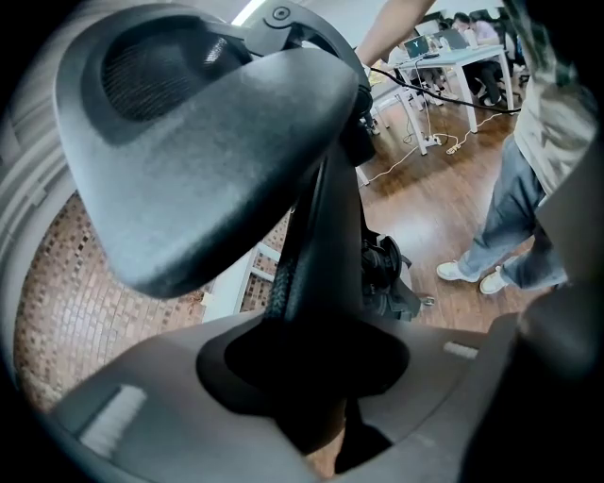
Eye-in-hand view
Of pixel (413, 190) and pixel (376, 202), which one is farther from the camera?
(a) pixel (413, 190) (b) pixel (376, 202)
b

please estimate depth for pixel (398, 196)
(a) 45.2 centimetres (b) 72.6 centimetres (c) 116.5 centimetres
c

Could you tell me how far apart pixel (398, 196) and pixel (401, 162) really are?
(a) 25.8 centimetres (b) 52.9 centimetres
b

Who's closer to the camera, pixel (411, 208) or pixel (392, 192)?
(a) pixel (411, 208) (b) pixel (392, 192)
a

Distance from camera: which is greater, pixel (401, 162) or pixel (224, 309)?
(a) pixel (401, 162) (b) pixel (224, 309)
a

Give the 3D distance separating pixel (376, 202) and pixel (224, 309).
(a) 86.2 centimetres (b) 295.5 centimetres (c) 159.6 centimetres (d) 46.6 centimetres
c

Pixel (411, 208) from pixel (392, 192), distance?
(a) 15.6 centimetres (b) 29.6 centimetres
b

